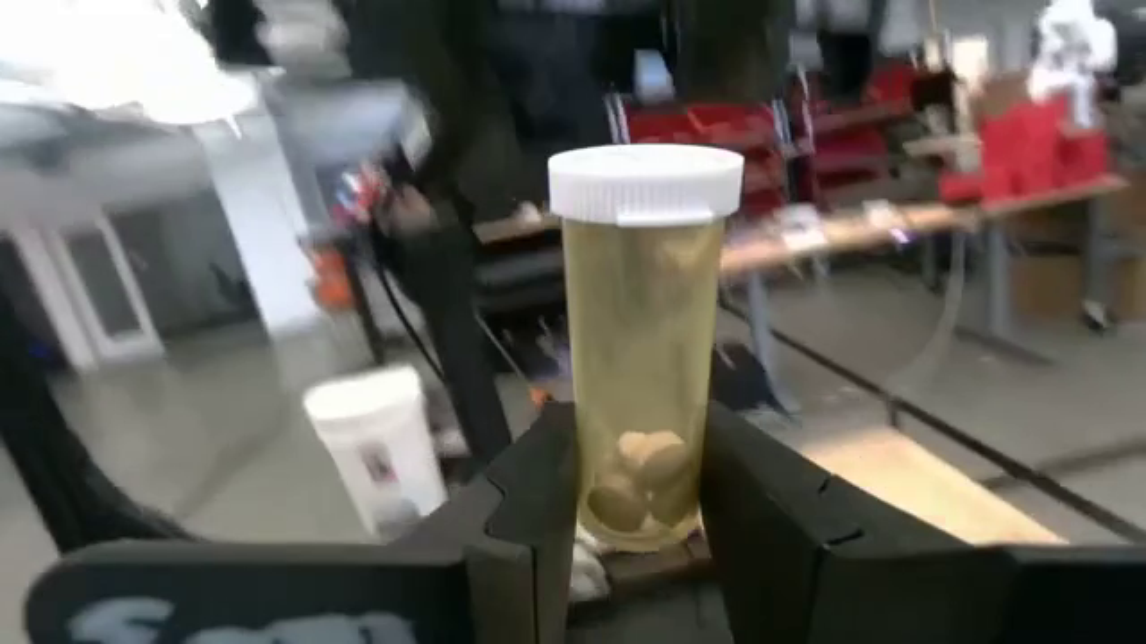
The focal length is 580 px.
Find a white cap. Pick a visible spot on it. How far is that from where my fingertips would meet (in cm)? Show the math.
Where the fingertips would meet: pixel (631, 424), depth ≈ 10.9 cm
White cap: pixel (654, 185), depth ≈ 7.2 cm
Ahead = object depth - fingertip depth = 7.2 - 10.9 = -3.7 cm
Right of the fingertips ≈ -0.1 cm
Down from the fingertips ≈ -3.6 cm
Straight-line distance = √(ahead² + right² + down²) = √((-3.7)² + (-0.1)² + (-3.6)²) = 5.2 cm
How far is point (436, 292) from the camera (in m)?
0.520
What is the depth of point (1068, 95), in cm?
259.1
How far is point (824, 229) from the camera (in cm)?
257.7
